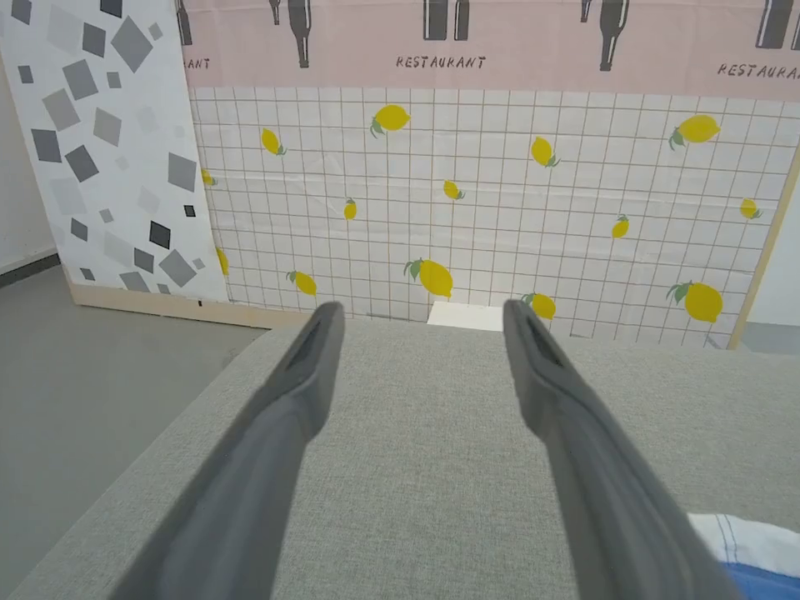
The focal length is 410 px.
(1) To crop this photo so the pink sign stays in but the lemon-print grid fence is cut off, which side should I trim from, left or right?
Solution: Left
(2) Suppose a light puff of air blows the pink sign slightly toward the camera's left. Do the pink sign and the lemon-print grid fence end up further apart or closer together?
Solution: Closer together
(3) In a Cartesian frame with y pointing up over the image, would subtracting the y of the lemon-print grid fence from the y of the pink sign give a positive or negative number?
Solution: Positive
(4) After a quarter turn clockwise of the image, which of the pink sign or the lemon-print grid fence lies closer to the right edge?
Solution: The pink sign
